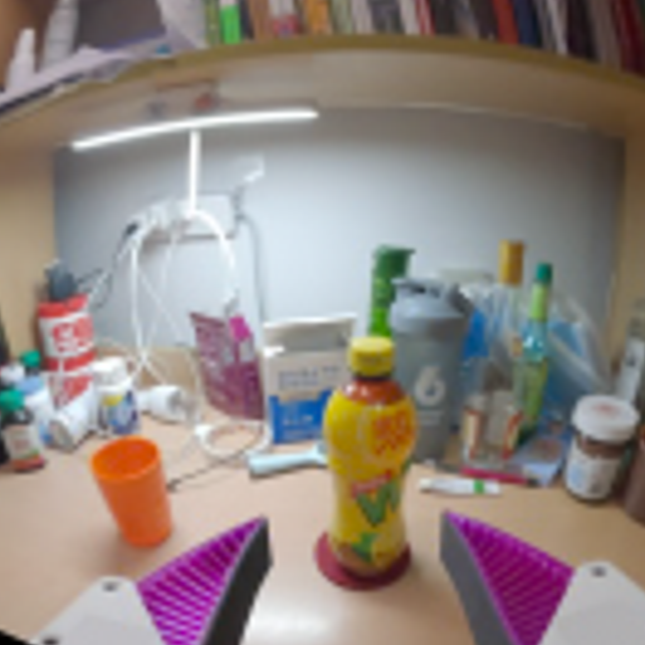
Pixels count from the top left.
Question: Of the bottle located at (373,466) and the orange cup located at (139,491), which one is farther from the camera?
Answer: From the camera's viewpoint, the farther of the orange cup located at (139,491) and the bottle located at (373,466) is the orange cup.

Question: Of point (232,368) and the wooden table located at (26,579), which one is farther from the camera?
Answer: From the camera's viewpoint, the farther of the wooden table located at (26,579) and point (232,368) is point (232,368).

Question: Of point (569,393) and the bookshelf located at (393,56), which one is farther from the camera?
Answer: From the camera's viewpoint, the farther of the bookshelf located at (393,56) and point (569,393) is point (569,393).

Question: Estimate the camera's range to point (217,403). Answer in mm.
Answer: In camera coordinates, point (217,403) has a depth of 651 mm.

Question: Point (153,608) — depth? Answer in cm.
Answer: The z-distance from the camera to point (153,608) is 8.1 cm.

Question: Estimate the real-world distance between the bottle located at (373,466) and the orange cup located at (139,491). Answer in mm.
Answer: From the bottle located at (373,466) to the orange cup located at (139,491) it is 219 mm.

